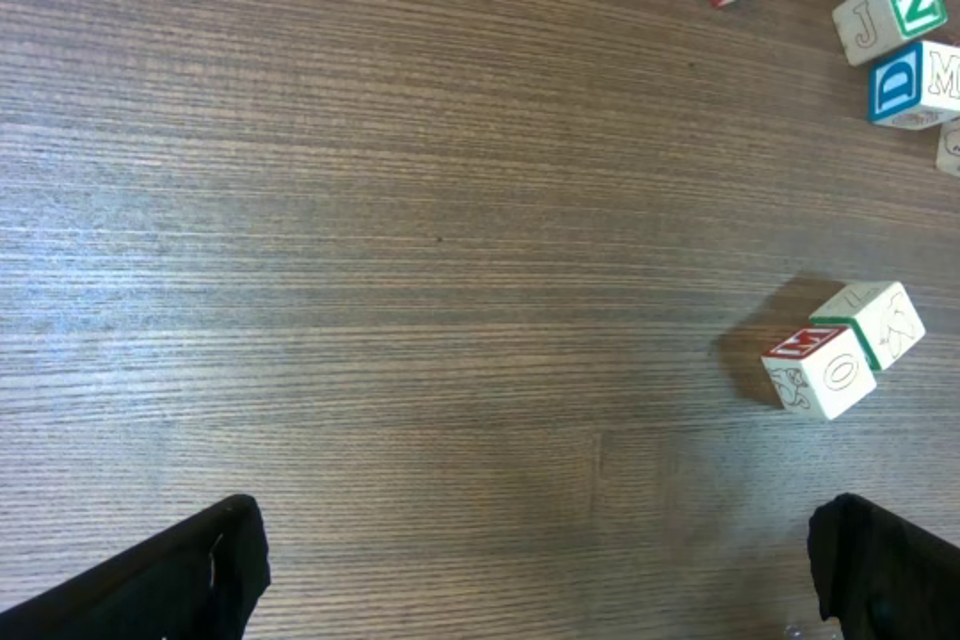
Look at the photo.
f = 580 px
Query: can u tell if the cube at (x=818, y=370) is left or right of gripper
Result: right
Query: What is the remaining forward travel for the fingers to reach the cube at (x=818, y=370) in centimeters?
Result: 14
